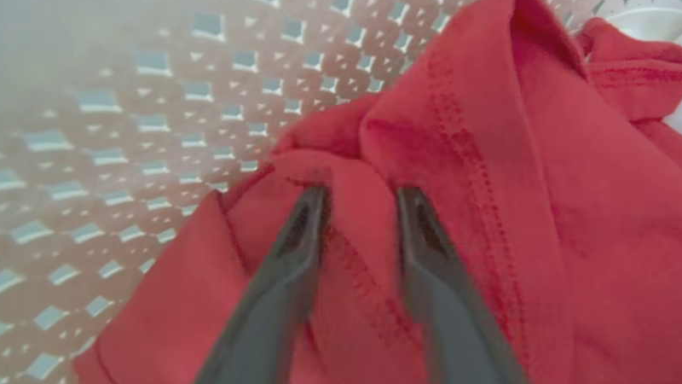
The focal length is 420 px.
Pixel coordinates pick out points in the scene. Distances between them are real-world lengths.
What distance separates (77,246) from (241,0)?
3.19 inches

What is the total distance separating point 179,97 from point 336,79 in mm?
51

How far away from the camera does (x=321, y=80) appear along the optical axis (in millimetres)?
130

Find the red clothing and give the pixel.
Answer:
[537,200]

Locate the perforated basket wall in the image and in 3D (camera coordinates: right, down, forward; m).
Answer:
(153, 73), at (-0.041, -0.026, 0.092)

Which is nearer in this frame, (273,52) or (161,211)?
(273,52)

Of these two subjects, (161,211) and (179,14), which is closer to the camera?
(179,14)

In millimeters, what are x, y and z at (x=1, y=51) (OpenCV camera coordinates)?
(-57, -23, 68)

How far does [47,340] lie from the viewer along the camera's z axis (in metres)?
0.110

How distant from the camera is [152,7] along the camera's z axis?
0.252 feet

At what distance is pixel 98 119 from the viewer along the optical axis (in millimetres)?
93

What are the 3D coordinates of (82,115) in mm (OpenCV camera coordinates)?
(-56, -17, 90)

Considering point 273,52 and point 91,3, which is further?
point 273,52

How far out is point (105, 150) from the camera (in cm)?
10.3

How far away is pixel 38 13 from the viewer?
0.066 meters

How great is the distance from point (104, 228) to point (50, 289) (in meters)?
0.021

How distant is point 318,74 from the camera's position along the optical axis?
127 millimetres

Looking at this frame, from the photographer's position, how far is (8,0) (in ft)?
0.204

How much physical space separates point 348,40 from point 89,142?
2.86 inches
